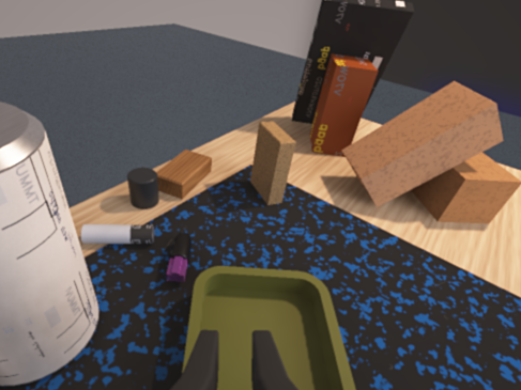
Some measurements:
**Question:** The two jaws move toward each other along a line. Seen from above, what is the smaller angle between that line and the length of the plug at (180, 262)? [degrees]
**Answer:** 90

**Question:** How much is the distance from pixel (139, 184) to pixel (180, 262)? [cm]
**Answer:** 8

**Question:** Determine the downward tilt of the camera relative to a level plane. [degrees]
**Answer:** 35

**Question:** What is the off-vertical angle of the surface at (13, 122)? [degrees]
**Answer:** 90

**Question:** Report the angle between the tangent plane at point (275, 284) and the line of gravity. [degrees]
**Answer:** 0

